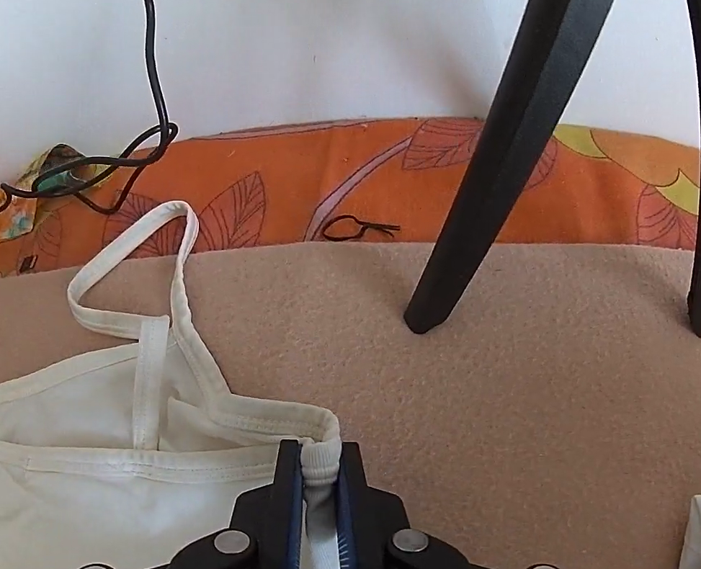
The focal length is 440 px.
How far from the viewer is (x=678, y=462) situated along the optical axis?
119 millimetres

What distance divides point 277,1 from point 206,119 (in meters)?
0.09

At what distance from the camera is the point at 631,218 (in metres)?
0.18

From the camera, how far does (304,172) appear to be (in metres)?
0.22

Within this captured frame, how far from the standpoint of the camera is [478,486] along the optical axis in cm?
12.9

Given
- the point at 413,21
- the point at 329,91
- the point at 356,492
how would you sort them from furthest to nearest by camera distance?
1. the point at 329,91
2. the point at 413,21
3. the point at 356,492

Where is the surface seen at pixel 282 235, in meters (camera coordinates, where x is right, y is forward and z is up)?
(-0.030, 0.197, 0.022)

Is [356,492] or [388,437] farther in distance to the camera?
[388,437]

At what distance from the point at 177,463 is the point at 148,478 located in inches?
0.53

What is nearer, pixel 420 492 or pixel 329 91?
pixel 420 492

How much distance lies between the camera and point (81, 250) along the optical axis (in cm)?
21.6

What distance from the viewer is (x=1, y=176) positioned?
267 mm

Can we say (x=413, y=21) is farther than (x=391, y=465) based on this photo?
Yes

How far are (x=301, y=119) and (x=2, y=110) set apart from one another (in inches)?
8.02

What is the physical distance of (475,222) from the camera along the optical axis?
0.410ft

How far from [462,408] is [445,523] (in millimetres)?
39

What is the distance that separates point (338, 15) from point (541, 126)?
0.13 m

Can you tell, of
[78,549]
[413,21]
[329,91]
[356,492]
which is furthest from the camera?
[329,91]

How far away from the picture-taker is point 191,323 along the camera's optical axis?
0.574 feet

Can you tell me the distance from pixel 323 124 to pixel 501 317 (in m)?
0.14

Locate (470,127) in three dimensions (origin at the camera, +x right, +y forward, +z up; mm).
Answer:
(64, 220, 84)

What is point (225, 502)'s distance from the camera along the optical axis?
0.420 ft

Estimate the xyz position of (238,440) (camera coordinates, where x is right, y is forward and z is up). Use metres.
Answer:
(-0.037, 0.137, -0.051)
